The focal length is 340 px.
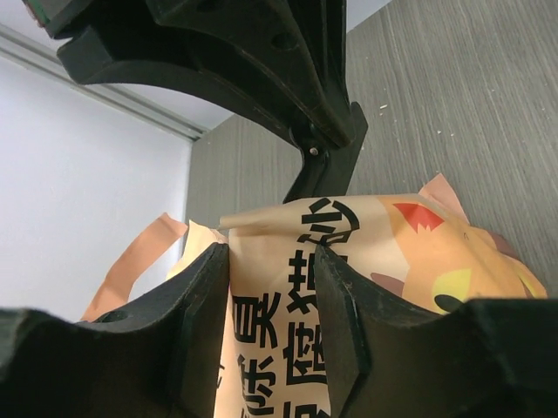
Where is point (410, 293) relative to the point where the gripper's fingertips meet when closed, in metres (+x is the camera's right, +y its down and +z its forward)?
(0.061, 0.018, 0.000)

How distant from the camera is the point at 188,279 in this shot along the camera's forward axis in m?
0.101

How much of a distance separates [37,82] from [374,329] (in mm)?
648

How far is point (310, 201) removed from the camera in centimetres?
14.2

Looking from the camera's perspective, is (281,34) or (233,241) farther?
(233,241)

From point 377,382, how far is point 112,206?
57.2 centimetres

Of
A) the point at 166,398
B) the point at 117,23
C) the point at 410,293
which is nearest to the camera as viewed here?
the point at 166,398

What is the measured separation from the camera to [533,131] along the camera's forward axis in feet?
0.840

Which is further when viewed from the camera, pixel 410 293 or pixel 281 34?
pixel 410 293

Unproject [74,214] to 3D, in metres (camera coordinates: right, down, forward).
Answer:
(-0.308, 0.006, 0.510)

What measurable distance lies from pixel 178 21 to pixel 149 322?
0.071m

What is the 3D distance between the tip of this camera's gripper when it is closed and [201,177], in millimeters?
478

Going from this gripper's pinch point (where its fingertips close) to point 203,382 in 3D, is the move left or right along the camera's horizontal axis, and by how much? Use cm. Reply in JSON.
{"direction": "left", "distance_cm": 1.8}

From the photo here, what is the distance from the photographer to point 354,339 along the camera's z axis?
0.074 m

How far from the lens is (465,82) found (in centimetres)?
30.4

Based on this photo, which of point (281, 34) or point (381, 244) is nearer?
point (281, 34)

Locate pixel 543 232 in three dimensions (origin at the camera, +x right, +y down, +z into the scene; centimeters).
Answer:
(18.3, 1.5, 23.5)

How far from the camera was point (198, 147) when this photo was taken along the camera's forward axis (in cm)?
64.0

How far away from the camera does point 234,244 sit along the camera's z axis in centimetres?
14.0

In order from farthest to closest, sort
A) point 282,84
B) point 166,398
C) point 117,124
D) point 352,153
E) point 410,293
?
point 117,124 > point 352,153 > point 410,293 > point 282,84 > point 166,398

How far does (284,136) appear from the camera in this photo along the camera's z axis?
0.167m

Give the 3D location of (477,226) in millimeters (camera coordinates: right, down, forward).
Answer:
(154, 13, 266)

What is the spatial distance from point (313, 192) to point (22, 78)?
0.567m

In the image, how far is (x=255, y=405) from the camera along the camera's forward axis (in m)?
0.141

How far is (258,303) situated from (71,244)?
1.515ft

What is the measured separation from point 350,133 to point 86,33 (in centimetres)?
11.5

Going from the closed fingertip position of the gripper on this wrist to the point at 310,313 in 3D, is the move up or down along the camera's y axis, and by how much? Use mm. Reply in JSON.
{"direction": "down", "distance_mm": 26}
